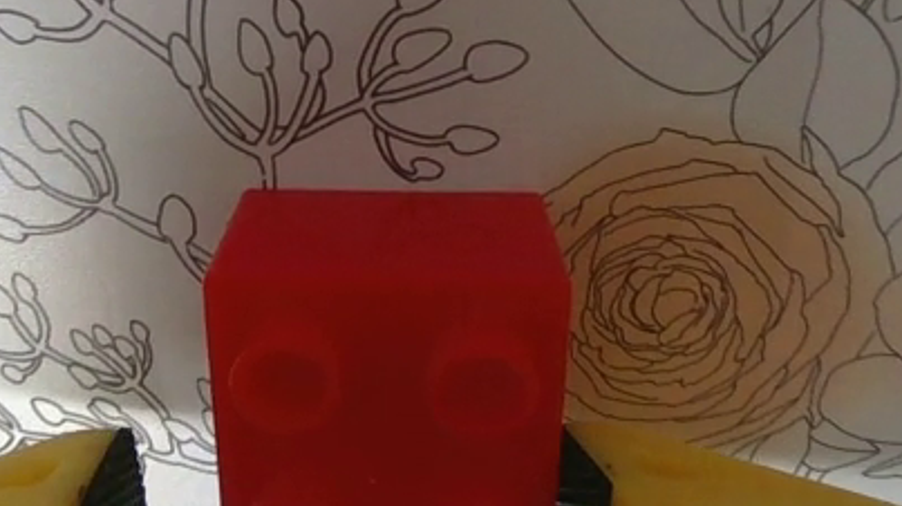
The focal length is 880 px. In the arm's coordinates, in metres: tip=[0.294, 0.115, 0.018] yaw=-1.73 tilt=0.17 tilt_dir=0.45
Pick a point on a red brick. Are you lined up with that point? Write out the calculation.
Red brick: at (386, 359)
Where the gripper would land: (344, 466)
Gap right in the image ≈ 0.005 m
Gap up in the image ≈ 0.020 m
Image right, in the arm's axes = (cos(yaw), sin(yaw)) = (cos(-1.73), sin(-1.73)) = (-0.159, -0.987)
Image up, in the arm's axes = (-sin(yaw), cos(yaw)) = (0.987, -0.159)
Move = gap right × image right + gap up × image up = 0.005 × (-0.159, -0.987) + 0.020 × (0.987, -0.159) = (0.019, -0.008) m
Goal = tip + move = (0.294, 0.115) + (0.019, -0.008) = (0.313, 0.107) m
Length of the move = √(0.019² + (-0.008)²) = 0.021 m
Lined up (within 0.02 m)? 0.021 ≥ 0.02, so no
